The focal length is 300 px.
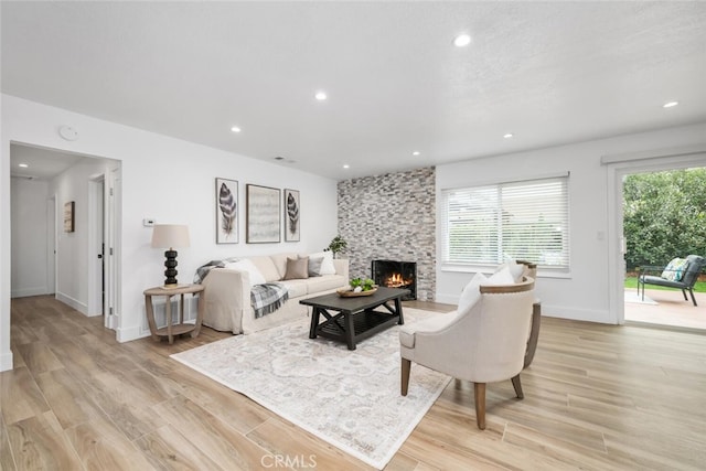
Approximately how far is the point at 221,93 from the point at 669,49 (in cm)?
344

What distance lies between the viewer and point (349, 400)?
83.5 inches

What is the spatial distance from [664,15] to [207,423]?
12.2 ft

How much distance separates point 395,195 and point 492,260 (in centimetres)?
215

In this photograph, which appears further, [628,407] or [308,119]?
[308,119]

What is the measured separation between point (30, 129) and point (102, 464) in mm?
3068

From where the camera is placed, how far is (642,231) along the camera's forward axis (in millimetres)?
4762

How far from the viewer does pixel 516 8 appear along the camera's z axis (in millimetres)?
1684

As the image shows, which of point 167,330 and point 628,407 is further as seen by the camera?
point 167,330

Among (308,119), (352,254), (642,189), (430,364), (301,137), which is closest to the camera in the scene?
(430,364)

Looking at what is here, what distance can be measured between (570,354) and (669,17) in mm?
2782

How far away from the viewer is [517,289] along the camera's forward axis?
179 cm

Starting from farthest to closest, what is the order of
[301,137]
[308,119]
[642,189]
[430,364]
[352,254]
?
[352,254]
[642,189]
[301,137]
[308,119]
[430,364]

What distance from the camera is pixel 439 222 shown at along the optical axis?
5.43 meters

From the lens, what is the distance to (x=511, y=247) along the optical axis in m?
4.84

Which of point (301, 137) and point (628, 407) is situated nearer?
point (628, 407)

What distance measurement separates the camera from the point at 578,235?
424 cm

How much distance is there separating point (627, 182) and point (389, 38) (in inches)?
186

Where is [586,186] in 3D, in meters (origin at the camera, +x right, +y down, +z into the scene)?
(3.27, -0.68, 4.17)

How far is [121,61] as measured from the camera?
219cm

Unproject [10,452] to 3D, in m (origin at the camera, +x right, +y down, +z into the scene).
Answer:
(-1.88, 1.19, 1.63)

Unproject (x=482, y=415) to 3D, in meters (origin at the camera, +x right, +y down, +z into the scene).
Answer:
(0.80, 1.11, 1.83)

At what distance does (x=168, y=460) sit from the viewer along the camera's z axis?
5.14 ft
